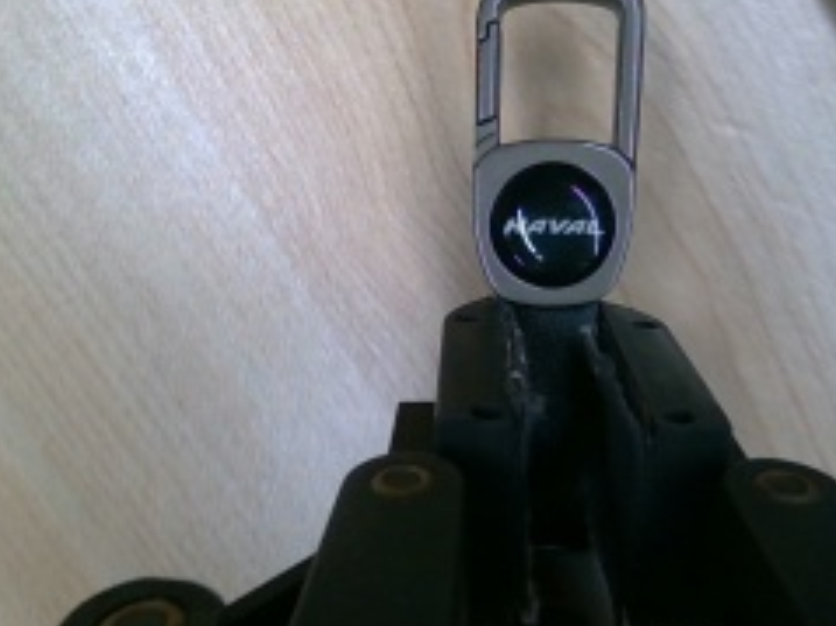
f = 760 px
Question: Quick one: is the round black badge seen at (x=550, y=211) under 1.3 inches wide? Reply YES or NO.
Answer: YES.

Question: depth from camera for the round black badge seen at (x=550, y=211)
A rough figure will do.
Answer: 9 centimeters or so.

